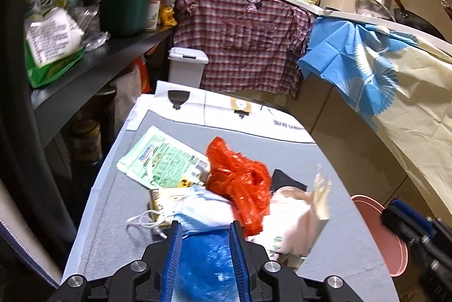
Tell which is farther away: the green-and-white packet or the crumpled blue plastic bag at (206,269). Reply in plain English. The green-and-white packet is further.
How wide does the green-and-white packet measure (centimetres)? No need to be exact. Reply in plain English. 11 centimetres
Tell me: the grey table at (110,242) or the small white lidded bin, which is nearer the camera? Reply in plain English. The grey table.
